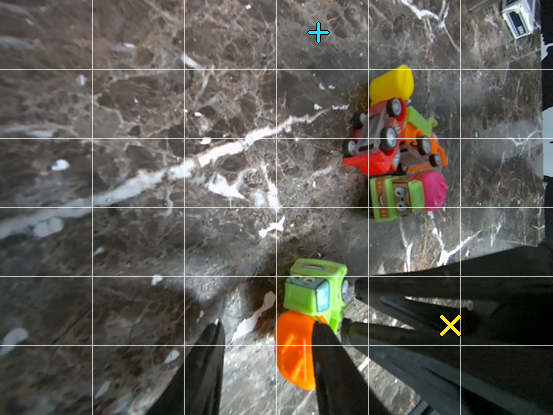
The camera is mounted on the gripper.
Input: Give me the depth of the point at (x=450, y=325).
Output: about 0.132m
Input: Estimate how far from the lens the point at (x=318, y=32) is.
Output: about 0.146m
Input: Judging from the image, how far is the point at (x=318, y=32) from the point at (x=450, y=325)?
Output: about 0.178m
